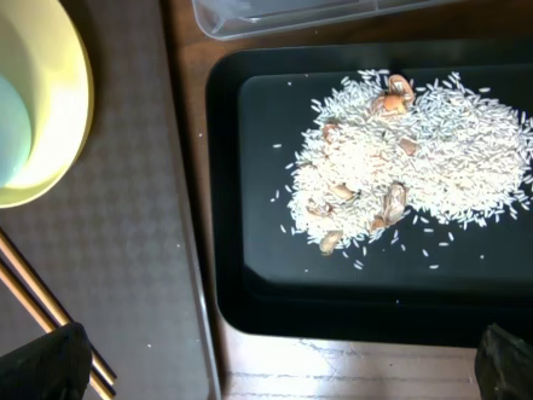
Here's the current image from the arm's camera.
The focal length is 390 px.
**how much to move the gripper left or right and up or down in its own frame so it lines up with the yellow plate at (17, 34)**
left: 198 millimeters, up: 74 millimeters

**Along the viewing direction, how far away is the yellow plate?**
293 millimeters

